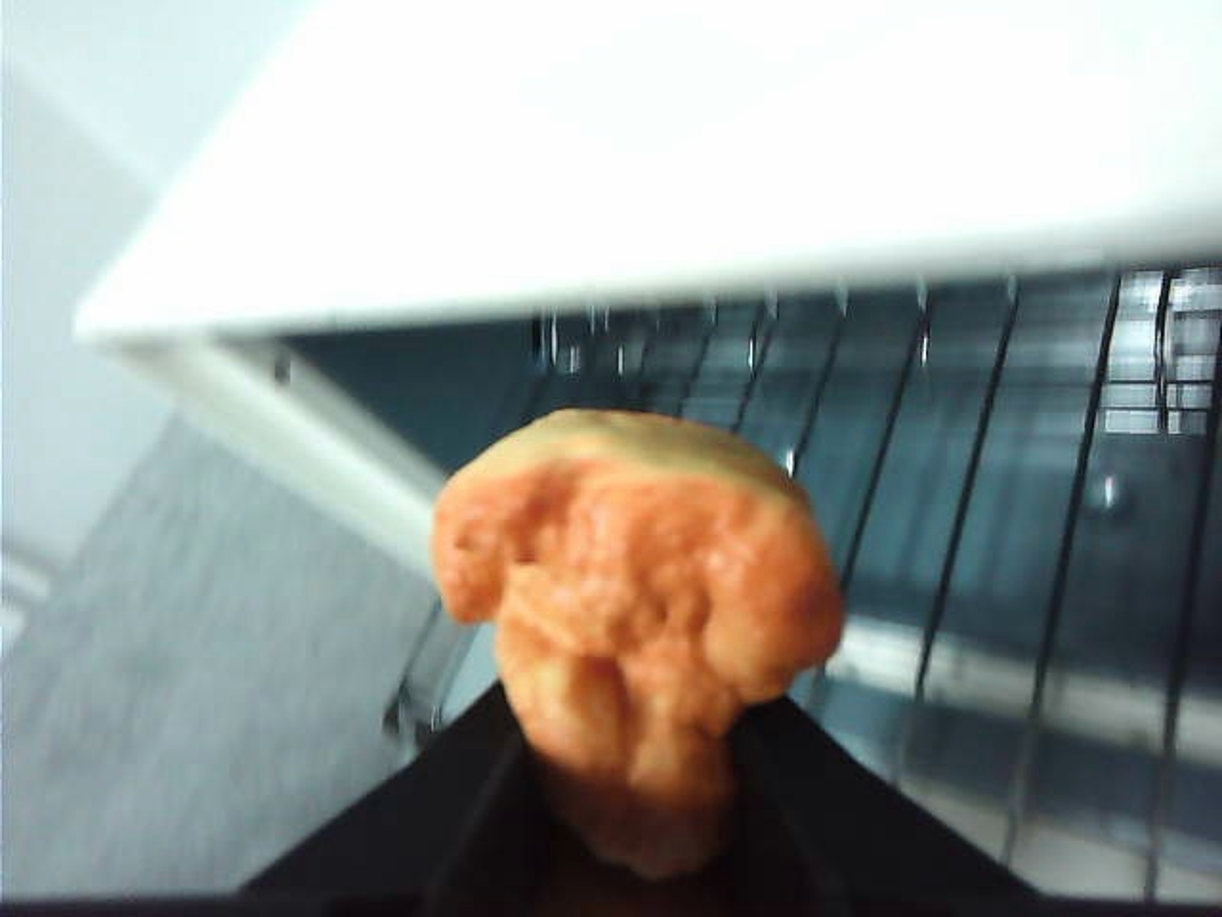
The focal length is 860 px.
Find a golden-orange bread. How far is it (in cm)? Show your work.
Location: (642, 554)
Opposite edges: (509, 701), (820, 537)
Size in pixels = sqrt((820 - 509)^2 + (701 - 537)^2) = 352 px
Real size ≈ 3.6 cm
Distance from the camera = focal length * real size / size in pixels = 860 * 3.6 / 352 = 8.8 cm
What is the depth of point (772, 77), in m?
0.112
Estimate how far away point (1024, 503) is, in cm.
26.2
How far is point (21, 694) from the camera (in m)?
0.595
